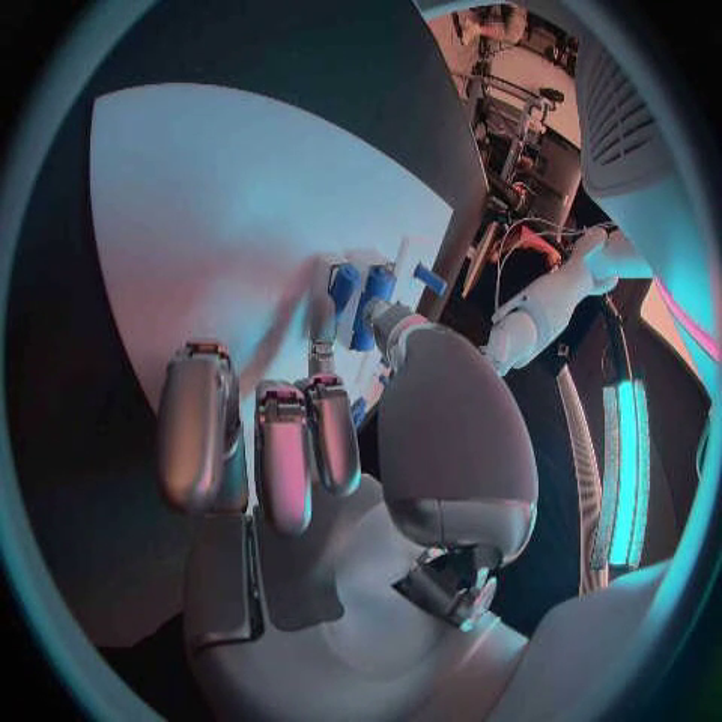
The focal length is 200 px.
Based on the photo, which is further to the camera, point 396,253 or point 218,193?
point 396,253

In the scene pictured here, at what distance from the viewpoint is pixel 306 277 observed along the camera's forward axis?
4.79 inches

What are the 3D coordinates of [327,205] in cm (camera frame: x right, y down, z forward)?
(-1.6, -7.3, 10.5)

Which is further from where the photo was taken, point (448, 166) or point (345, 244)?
point (448, 166)

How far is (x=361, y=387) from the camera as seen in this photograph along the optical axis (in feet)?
1.09

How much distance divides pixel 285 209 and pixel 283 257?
2.1 cm

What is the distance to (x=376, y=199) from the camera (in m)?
0.13

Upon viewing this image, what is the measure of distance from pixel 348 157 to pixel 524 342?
40.2cm

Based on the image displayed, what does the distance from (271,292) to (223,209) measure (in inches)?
1.83

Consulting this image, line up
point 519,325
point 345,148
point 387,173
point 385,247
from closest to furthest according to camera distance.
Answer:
1. point 345,148
2. point 387,173
3. point 385,247
4. point 519,325

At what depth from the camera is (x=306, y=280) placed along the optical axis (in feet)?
0.40

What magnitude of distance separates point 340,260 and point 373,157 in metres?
0.06

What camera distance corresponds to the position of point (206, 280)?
0.07 meters

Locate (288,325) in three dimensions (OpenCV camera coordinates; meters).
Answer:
(-0.045, -0.019, 0.130)

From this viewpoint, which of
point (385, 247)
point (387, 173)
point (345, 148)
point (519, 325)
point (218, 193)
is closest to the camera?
point (218, 193)

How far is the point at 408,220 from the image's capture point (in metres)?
0.18

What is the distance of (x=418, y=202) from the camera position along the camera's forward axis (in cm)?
18.0

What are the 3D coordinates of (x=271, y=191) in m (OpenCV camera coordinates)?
(-0.039, -0.063, 0.077)

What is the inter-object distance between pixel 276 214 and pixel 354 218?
0.197 ft

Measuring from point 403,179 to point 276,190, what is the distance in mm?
118

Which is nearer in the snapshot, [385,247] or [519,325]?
[385,247]

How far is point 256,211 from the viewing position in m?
0.08

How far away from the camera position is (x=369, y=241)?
152mm
